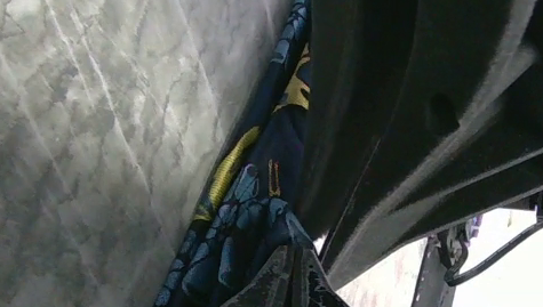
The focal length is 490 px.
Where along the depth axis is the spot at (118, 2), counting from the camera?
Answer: About 12.2 centimeters.
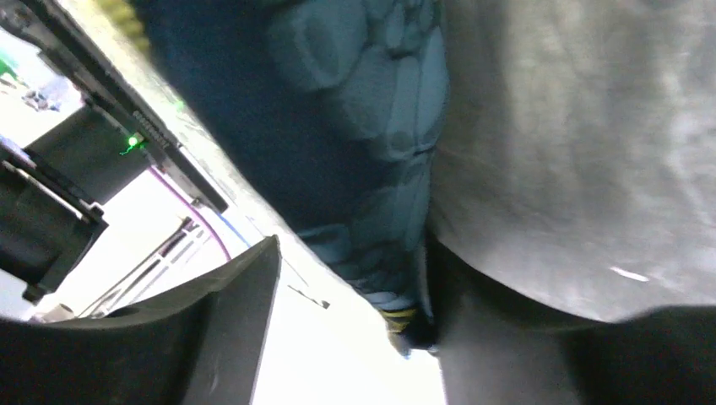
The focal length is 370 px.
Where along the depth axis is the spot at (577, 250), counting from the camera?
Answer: About 9.8 centimeters.
